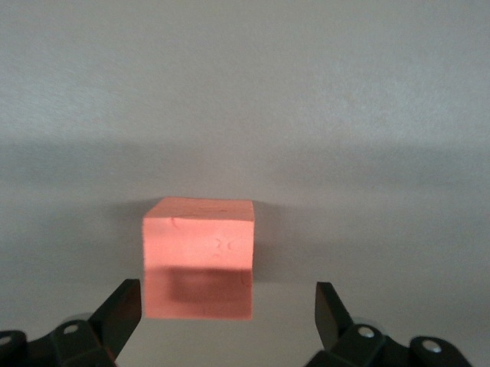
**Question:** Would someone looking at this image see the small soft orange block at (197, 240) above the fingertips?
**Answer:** Yes.

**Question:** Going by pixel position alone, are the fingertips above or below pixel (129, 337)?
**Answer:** Above.

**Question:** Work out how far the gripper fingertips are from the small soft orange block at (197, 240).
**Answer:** About 38 mm.

